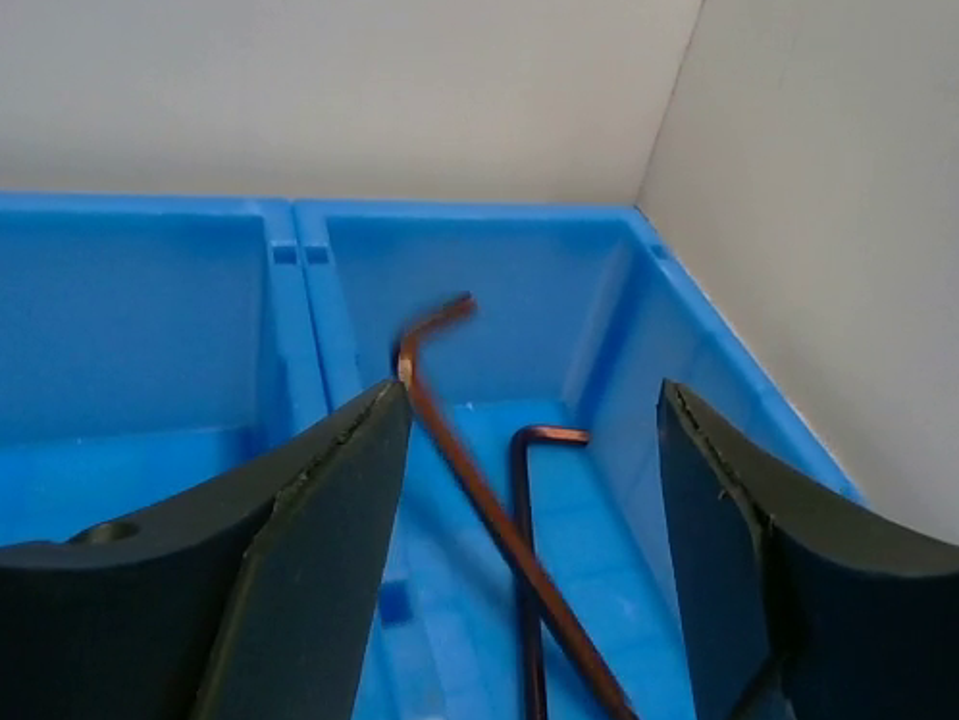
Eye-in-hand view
What's the lateral misalignment of the thin brown hex key located at (559, 618) relative to the jaws?
Answer: 0.005 metres to the right.
how much further does the gripper need to advance to be level with the thin brown hex key located at (559, 618)
Answer: Roughly 0.009 metres.
